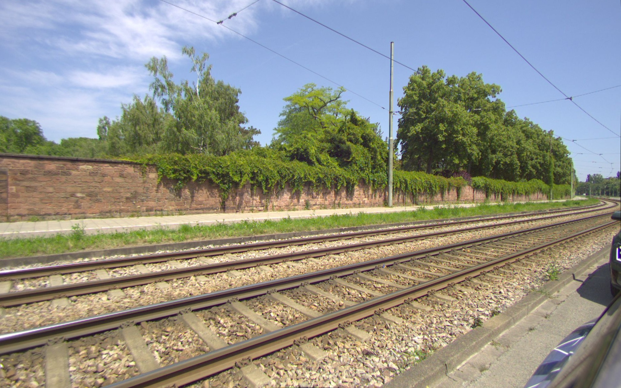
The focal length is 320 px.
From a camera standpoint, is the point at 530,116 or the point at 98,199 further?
the point at 530,116

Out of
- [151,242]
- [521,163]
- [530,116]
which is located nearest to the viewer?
[151,242]

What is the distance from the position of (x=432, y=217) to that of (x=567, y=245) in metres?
6.19

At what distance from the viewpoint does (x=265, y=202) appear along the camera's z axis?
1639 centimetres

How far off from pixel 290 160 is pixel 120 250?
42.3 ft

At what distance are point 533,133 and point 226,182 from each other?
6599 cm

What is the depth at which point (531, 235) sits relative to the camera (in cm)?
1192

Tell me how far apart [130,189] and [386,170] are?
56.2 ft

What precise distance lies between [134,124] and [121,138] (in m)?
17.0

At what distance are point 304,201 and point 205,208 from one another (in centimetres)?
592

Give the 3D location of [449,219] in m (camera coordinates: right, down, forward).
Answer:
(7.19, 1.43, 16.15)

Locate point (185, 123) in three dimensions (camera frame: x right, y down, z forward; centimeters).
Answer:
(-1094, -578, 2895)

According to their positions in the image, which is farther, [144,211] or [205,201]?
[205,201]

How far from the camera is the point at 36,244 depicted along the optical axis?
6.45m

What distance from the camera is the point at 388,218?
44.4 ft

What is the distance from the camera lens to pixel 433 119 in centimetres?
3660

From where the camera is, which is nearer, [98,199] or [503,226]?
[98,199]

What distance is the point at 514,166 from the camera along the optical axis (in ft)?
165

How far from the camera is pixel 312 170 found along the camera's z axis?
18209mm

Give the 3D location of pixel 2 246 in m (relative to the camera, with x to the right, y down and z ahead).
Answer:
(-5.87, 1.05, 6.21)

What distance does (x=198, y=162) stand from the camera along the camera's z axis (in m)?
13.8

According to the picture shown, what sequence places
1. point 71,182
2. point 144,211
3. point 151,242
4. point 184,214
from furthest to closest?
point 184,214 → point 144,211 → point 71,182 → point 151,242

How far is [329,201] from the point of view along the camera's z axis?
19567 millimetres
